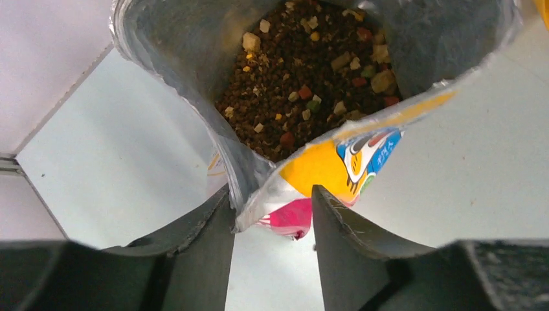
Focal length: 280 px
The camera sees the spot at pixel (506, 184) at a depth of 353 millimeters.
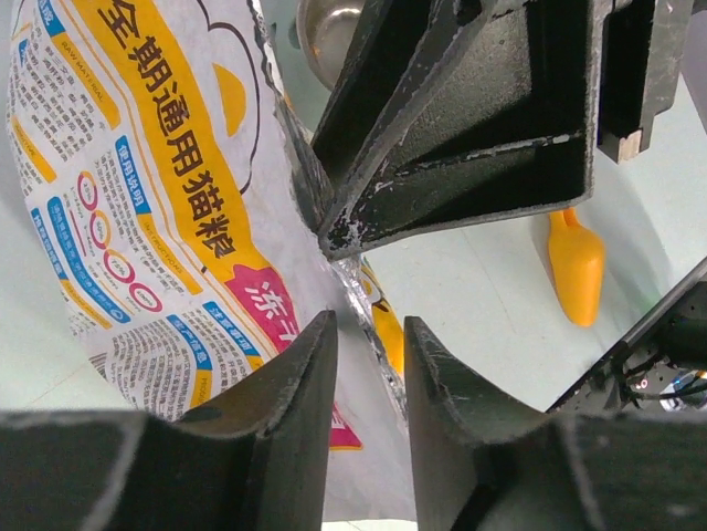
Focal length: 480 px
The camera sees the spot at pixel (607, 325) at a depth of 560 millimeters.
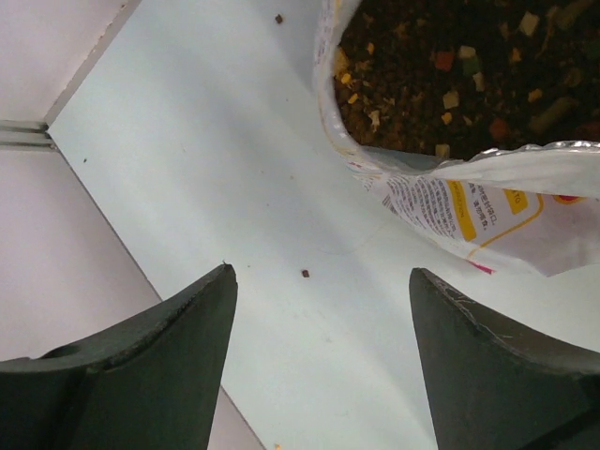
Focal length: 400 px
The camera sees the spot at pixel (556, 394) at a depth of 52 millimeters.
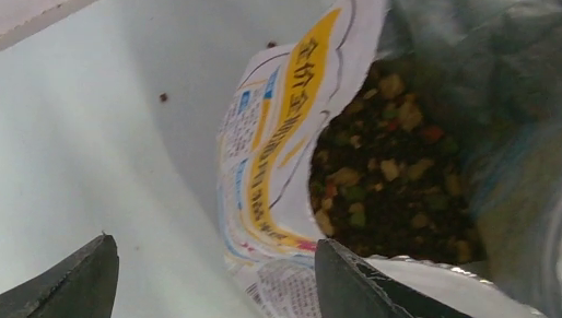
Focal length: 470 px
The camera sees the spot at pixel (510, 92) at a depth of 334 millimeters.
